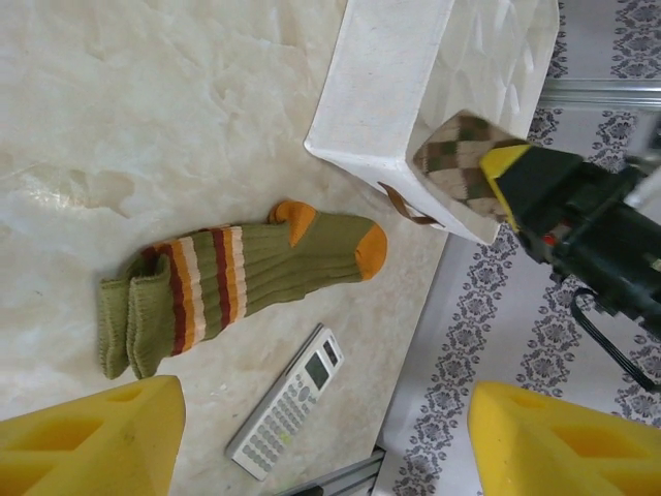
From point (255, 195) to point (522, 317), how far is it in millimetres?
554

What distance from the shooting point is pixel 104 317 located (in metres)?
0.260

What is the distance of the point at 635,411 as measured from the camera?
0.584 metres

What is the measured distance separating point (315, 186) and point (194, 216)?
14.1 centimetres

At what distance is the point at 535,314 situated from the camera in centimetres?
68.5

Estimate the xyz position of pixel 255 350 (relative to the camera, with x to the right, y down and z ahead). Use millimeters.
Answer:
(-67, 98, 400)

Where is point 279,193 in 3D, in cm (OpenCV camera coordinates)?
(-4.0, -5.2, 37.0)

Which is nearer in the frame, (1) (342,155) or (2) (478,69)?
(1) (342,155)

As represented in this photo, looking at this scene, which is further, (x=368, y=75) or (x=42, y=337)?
(x=368, y=75)

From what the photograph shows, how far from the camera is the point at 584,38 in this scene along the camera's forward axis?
621 mm

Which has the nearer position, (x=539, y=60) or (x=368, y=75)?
(x=368, y=75)

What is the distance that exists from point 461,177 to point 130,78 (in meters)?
0.249

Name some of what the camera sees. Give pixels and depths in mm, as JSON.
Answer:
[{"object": "argyle sock", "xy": [457, 156], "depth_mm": 332}]

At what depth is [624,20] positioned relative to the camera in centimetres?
56.6

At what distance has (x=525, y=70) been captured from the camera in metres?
0.544

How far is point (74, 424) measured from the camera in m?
0.071

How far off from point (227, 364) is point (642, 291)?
319mm

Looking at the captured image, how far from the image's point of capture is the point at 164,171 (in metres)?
0.277
